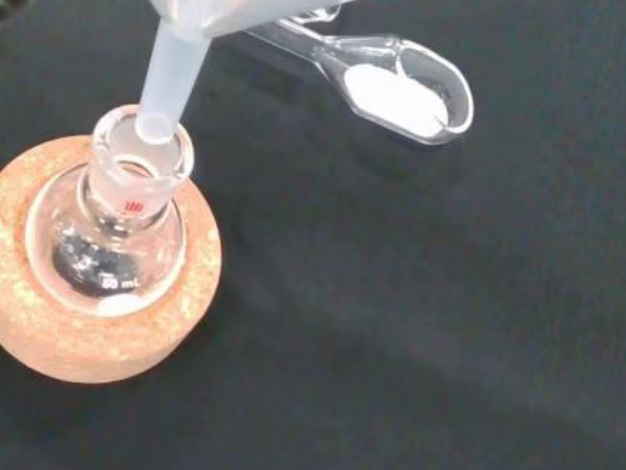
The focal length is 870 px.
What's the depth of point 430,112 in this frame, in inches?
Point 430,112 sits about 15.1 in away.
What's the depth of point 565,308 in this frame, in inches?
Point 565,308 sits about 14.8 in away.
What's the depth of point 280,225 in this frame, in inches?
Point 280,225 sits about 13.4 in away.
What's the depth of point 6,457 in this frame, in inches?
Point 6,457 sits about 10.6 in away.
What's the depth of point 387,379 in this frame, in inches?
Point 387,379 sits about 13.1 in away.
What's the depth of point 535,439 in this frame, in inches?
Point 535,439 sits about 13.6 in away.
